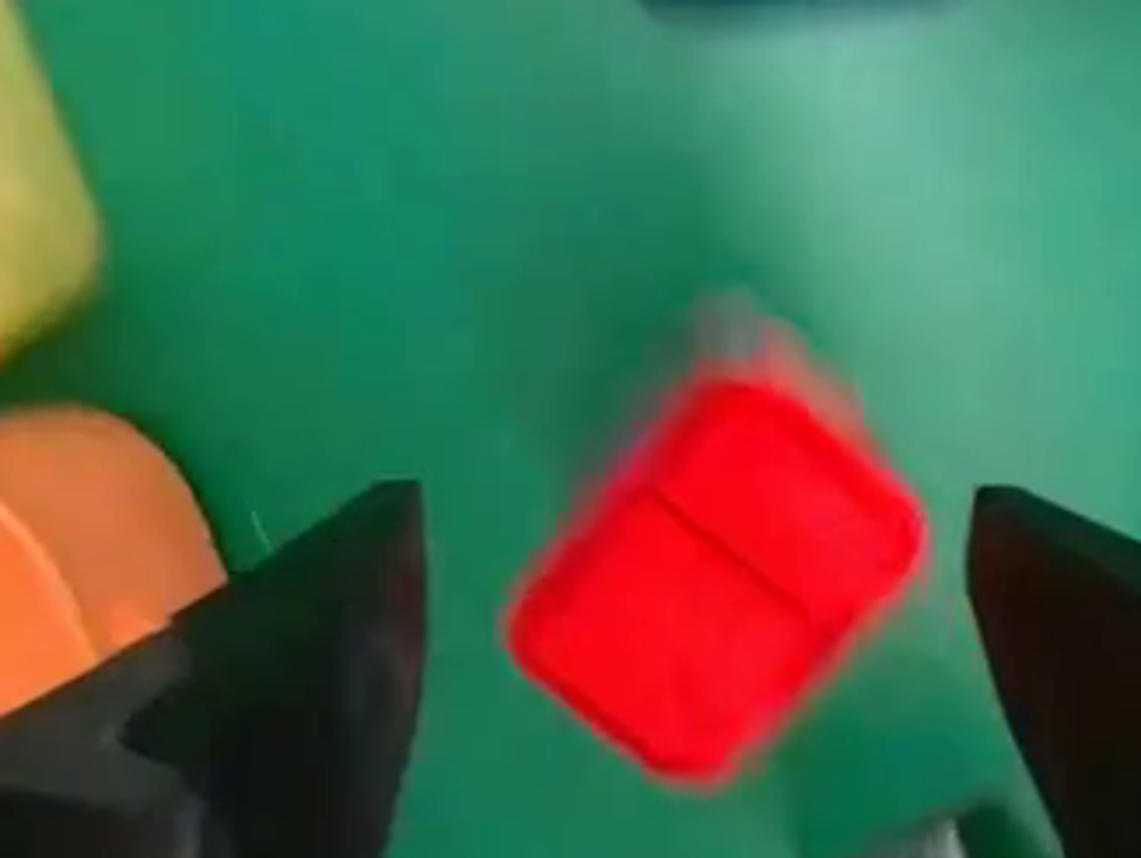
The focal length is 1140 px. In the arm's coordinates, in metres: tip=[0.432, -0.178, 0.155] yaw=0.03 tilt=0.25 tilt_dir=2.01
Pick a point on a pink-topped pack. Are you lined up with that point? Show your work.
Pink-topped pack: pixel (715, 579)
Spot straight below the gripper: (705, 387)
Offset right in the picture ~ 0.002 m
Offset up in the picture ~ -0.032 m
Picture right, in the arm's axes = (cos(yaw), sin(yaw)) = (cos(0.03), sin(0.03)) = (1.000, 0.030)
Picture up, in the arm's axes = (-sin(yaw), cos(yaw)) = (-0.030, 1.000)
Move = offset right * picture right + offset up * picture up = 0.002 * (1.000, 0.030) + (-0.032) * (-0.030, 1.000) = (0.003, -0.032) m
Target = tip + move = (0.432, -0.178) + (0.003, -0.032) = (0.435, -0.210) m
Length of the move = sqrt(0.003**2 + (-0.032)**2) = 0.032 m
Lined up (within 0.02 m)? 0.032 >= 0.02, so no
